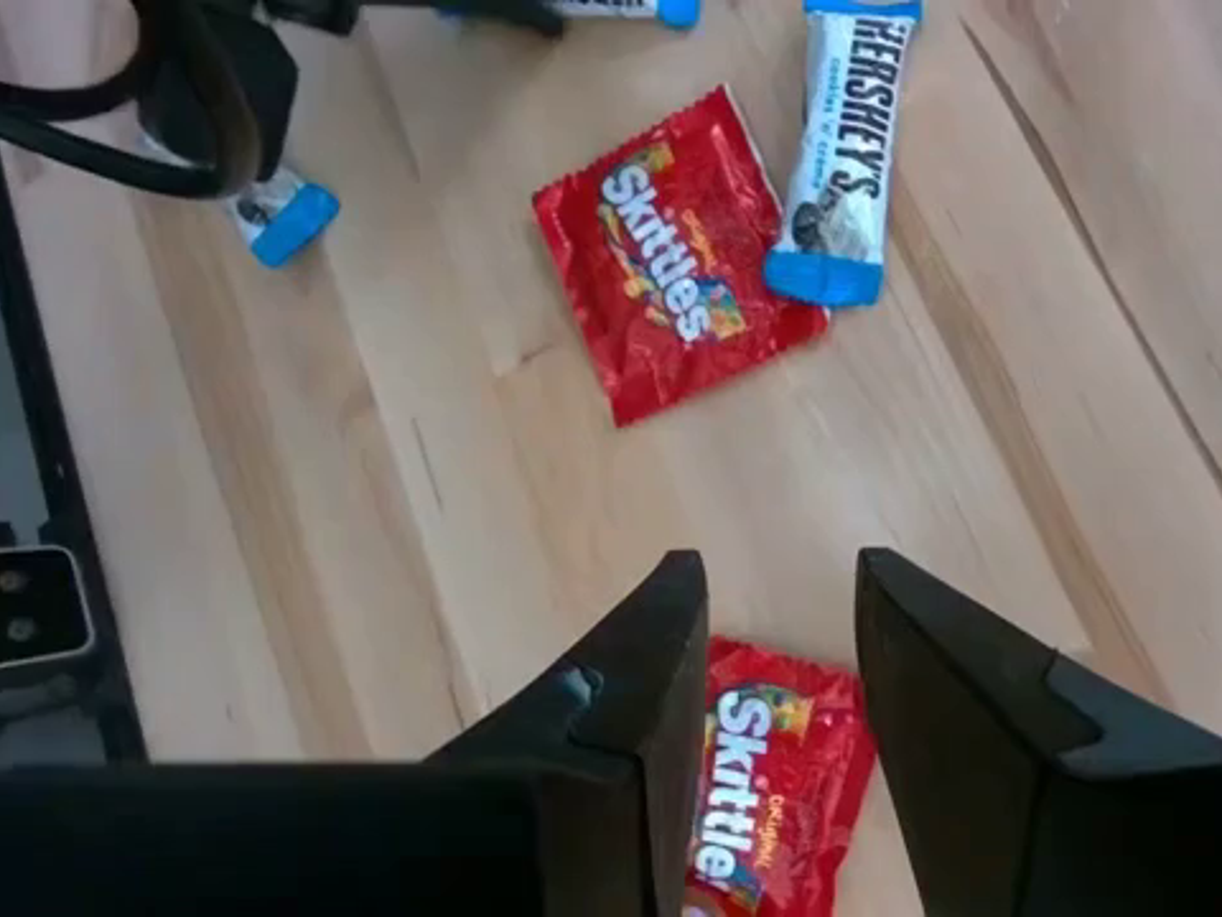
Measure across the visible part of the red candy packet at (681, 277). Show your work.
Real size ≈ 8.1 cm
Opposite edges: (622, 145), (726, 377)
Size in pixels = sqrt((726 - 622)^2 + (377 - 145)^2) = 254 px
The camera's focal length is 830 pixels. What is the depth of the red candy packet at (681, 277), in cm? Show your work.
Depth = focal length * real size / size in pixels = 830 * 8.1 / 254 = 26.5 cm
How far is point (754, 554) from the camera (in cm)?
23.9
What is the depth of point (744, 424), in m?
0.24
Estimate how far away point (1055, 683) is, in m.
0.07
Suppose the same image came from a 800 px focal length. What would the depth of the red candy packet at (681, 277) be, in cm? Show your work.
Depth = focal length * real size / size in pixels = 800 * 8.1 / 254 = 25.5 cm
